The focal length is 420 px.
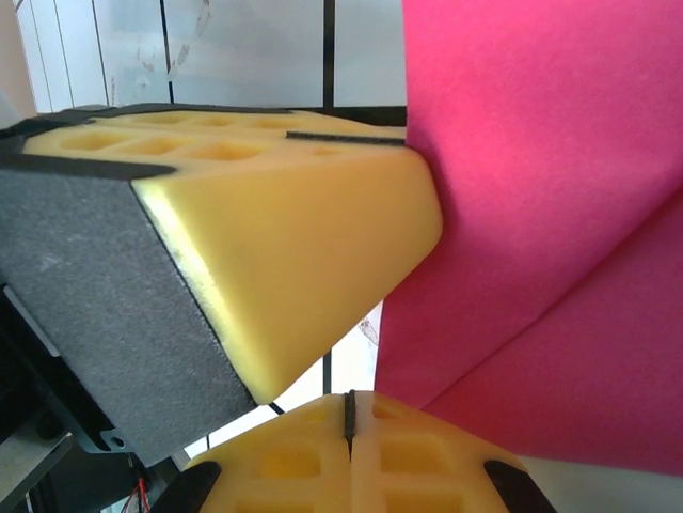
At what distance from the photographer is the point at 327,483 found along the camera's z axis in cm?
5.8

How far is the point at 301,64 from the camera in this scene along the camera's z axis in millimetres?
103

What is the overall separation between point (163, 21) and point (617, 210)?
0.169 m

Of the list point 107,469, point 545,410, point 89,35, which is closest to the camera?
point 545,410

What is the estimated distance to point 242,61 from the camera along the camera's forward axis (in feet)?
0.403

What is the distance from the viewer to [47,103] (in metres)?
0.392

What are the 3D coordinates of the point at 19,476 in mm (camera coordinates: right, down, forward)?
(-64, 43, 84)

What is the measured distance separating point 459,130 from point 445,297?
29 mm

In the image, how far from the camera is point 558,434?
0.071 meters

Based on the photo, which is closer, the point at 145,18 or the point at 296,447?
the point at 296,447

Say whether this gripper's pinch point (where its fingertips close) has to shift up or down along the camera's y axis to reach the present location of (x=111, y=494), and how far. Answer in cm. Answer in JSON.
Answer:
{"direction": "down", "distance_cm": 13.9}

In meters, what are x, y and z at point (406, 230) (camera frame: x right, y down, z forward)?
(0.010, -0.005, 0.063)

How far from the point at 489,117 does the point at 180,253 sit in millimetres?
48

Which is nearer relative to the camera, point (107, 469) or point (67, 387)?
point (67, 387)

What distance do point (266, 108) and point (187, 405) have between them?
85 mm

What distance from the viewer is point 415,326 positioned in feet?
0.271

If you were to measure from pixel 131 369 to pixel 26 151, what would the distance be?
35 mm

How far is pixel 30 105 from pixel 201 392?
554 mm

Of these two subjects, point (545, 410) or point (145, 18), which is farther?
point (145, 18)

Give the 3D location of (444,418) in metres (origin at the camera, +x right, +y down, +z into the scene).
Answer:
(0.022, 0.033, 0.089)

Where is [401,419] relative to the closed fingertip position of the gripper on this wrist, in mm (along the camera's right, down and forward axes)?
(9, -6, -17)

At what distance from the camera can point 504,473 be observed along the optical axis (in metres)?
0.059

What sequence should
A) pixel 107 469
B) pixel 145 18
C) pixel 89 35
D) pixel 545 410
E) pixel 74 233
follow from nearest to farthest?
pixel 74 233, pixel 545 410, pixel 145 18, pixel 89 35, pixel 107 469

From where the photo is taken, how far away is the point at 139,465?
0.323 m

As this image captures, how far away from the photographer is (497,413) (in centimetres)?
7.9

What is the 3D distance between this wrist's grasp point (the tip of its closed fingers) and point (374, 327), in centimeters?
2.1

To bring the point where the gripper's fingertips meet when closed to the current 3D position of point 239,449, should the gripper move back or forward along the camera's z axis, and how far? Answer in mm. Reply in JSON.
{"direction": "back", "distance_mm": 26}
